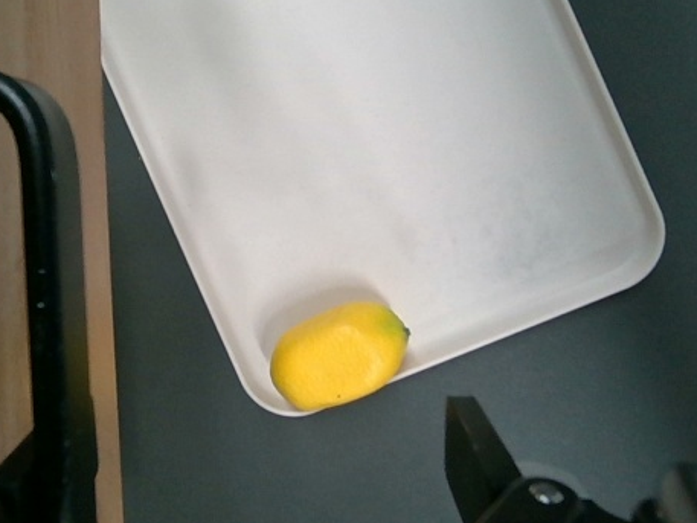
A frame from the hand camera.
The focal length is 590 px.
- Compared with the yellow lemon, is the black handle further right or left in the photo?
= left
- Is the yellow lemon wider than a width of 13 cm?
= No.
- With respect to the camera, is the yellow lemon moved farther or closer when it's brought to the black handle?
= closer
